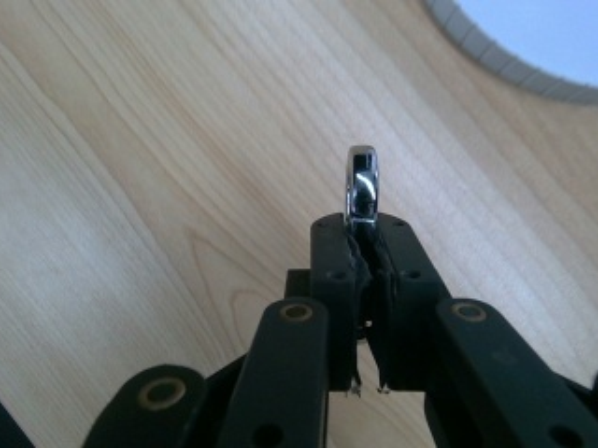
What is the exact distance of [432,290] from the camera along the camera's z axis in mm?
76

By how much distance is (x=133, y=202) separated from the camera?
17.0cm

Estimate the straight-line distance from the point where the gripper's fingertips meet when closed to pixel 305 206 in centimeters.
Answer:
5.9

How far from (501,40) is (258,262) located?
5.15 inches

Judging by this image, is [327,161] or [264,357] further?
[327,161]

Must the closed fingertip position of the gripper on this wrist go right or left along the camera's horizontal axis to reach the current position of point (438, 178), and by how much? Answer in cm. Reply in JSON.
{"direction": "right", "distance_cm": 4.3}

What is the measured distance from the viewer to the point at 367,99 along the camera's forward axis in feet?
0.56

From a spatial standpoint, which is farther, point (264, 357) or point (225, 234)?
point (225, 234)

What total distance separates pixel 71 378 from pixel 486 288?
0.17 metres

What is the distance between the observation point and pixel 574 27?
0.507ft

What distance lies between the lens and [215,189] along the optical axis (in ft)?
0.56

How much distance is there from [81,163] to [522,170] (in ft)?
0.60

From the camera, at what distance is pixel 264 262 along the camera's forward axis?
0.17 meters

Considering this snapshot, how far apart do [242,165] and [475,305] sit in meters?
0.12

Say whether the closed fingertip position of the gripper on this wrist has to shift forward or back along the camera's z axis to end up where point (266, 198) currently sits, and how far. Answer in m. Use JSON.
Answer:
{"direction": "forward", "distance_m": 0.057}

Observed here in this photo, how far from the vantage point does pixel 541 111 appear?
16.6cm

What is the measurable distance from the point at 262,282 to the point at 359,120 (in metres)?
0.08

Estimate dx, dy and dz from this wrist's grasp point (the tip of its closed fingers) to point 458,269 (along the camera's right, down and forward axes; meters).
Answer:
(0.051, 0.013, 0.052)

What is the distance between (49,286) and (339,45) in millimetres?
155

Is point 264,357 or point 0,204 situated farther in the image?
point 0,204

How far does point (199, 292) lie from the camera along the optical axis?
6.58 inches

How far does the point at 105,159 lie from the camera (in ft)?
0.56

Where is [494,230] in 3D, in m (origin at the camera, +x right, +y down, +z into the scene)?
(0.081, 0.003, 0.164)

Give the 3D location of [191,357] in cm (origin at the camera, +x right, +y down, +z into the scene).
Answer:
(-4.3, 5.4, 16.6)

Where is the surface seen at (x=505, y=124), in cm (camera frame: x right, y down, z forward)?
(8.8, -4.2, 16.7)
